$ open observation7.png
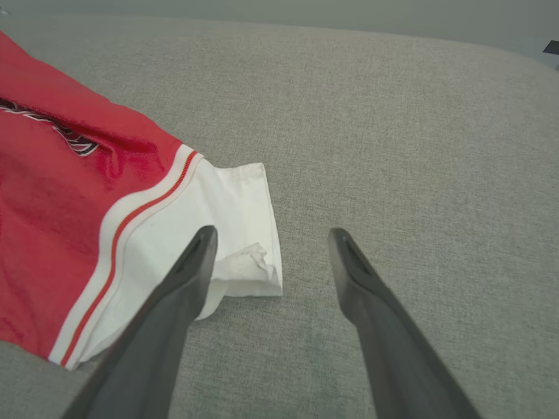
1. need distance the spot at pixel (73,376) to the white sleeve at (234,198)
14 centimetres
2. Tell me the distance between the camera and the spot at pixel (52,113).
19 centimetres
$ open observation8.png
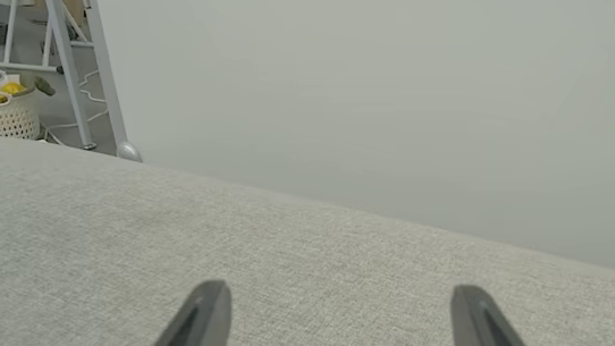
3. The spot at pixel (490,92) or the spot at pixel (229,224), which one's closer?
the spot at pixel (229,224)
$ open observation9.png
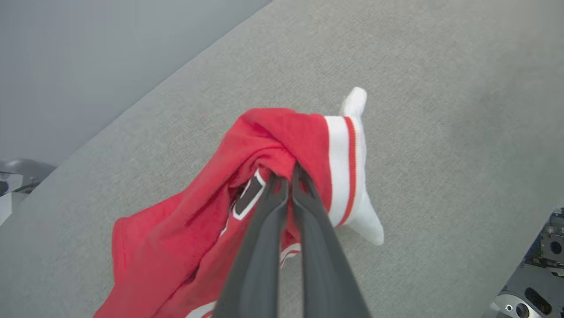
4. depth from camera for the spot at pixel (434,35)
31 centimetres
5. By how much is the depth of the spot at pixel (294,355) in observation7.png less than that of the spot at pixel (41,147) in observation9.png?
29 centimetres
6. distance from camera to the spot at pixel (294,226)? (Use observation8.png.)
33 centimetres
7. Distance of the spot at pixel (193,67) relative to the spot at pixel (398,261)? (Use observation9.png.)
38 centimetres
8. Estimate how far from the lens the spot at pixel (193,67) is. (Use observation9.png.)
33 centimetres
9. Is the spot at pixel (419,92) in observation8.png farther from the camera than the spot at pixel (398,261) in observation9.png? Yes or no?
yes
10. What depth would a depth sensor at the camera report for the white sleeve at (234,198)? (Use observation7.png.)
19 centimetres
